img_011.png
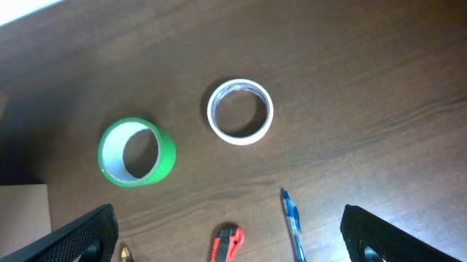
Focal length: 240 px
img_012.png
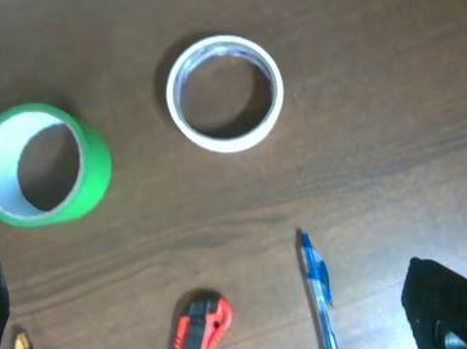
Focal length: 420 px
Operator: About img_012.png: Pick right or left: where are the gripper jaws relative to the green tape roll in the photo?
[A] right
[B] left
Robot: [A]
